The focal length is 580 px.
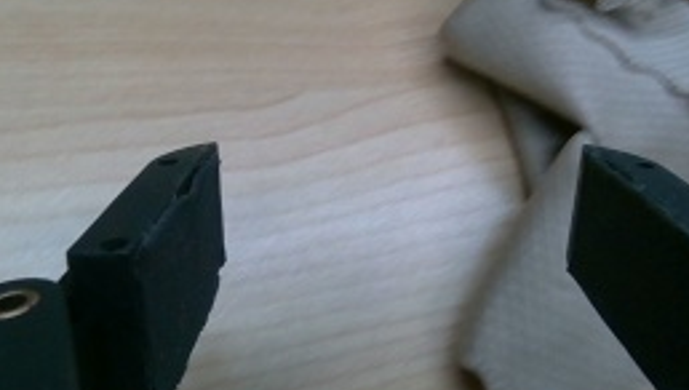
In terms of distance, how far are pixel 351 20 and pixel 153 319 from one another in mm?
132

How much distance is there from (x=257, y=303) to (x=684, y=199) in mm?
86

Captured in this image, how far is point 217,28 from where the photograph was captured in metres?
0.166

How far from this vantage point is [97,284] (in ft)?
0.217

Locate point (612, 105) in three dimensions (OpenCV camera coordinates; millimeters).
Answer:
(71, -24, 152)

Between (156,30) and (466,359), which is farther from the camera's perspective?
(156,30)

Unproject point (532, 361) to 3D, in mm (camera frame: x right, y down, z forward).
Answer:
(42, 37, 132)

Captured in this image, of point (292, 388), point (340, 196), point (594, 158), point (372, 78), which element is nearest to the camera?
point (594, 158)

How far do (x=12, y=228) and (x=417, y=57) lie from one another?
11.9cm

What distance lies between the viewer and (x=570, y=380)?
13.3cm

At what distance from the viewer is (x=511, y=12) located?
15.5 cm

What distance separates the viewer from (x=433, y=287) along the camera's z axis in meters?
0.139

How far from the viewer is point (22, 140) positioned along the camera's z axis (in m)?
0.137

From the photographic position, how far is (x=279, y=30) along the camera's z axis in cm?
17.1

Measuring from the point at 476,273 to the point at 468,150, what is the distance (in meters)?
0.037

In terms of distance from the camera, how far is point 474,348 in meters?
0.125

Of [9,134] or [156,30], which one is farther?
[156,30]
